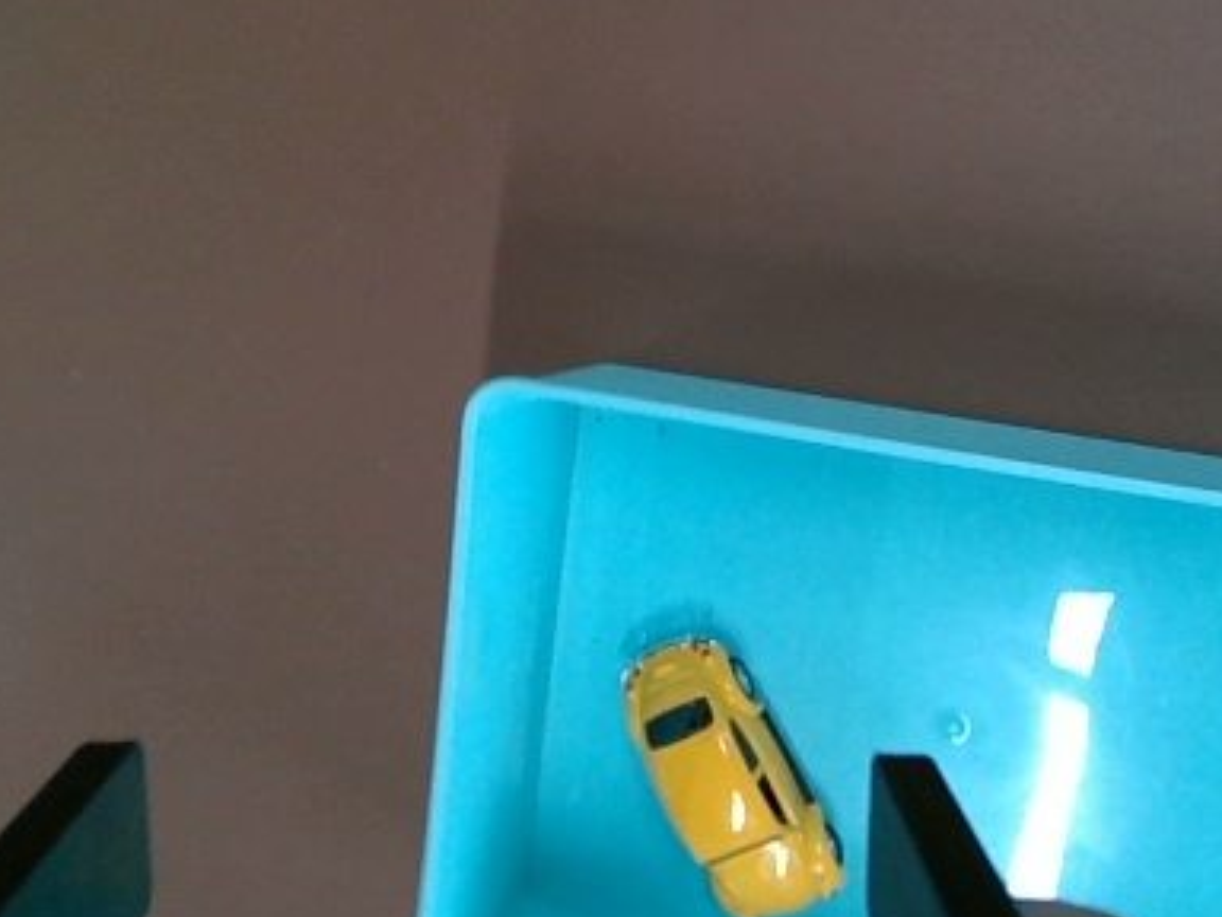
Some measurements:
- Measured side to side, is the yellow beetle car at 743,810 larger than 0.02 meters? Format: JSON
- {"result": true}
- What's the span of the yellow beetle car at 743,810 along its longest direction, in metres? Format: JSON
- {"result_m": 0.103}
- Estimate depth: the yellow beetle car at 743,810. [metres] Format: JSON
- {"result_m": 0.426}
